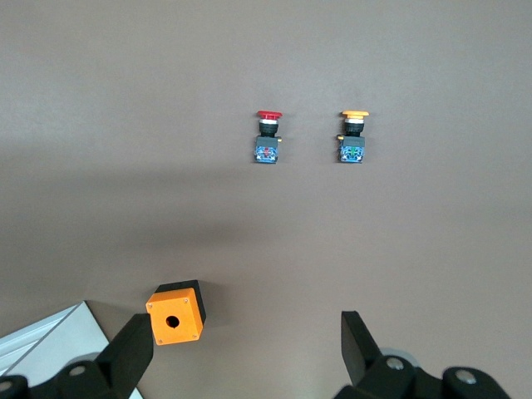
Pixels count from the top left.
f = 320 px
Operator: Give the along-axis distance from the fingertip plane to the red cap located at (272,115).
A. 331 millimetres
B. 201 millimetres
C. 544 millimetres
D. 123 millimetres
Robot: A
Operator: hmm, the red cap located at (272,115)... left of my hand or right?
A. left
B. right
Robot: B
